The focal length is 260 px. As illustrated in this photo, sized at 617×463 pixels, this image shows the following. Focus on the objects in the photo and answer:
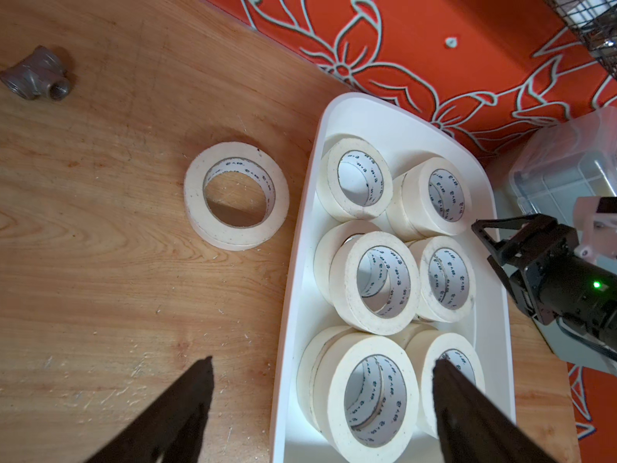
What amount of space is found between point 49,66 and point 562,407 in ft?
3.115

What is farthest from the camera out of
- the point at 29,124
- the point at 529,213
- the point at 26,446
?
the point at 529,213

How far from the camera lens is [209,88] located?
345 millimetres

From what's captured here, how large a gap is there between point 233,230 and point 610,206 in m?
0.417

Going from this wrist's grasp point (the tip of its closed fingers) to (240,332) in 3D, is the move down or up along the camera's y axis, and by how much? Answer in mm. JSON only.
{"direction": "down", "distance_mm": 59}

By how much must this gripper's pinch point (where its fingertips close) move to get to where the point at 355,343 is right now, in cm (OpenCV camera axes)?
(4.7, 6.3, 18.0)

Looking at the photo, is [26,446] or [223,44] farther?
[223,44]

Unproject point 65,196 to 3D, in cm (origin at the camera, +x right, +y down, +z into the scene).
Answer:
(-23.6, -3.2, 26.1)

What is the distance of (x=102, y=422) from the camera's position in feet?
0.793

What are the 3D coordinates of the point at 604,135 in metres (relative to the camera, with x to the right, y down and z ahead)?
(0.429, -0.130, 0.354)

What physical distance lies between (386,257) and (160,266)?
0.267 metres

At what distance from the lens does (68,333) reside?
244 millimetres

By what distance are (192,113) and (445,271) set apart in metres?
0.404

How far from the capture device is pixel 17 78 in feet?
0.802

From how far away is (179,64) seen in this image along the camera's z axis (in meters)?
0.334

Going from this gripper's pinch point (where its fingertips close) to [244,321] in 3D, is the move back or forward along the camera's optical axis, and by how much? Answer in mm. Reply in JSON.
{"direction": "forward", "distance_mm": 209}

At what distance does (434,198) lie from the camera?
1.367ft

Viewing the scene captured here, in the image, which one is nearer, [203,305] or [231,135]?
[203,305]

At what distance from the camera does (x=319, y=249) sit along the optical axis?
1.127 ft

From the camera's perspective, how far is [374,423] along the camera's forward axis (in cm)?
29.6

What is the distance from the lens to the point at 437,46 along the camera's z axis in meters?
0.392

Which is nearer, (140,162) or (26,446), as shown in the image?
(26,446)

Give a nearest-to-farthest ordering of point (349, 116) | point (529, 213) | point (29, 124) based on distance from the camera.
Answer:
point (29, 124) → point (349, 116) → point (529, 213)

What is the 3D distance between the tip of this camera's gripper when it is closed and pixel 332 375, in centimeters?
18.8

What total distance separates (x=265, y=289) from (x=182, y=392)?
0.802ft

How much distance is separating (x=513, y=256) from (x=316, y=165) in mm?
246

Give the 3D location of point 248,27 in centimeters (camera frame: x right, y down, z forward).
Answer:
(-9.1, -29.2, 39.3)
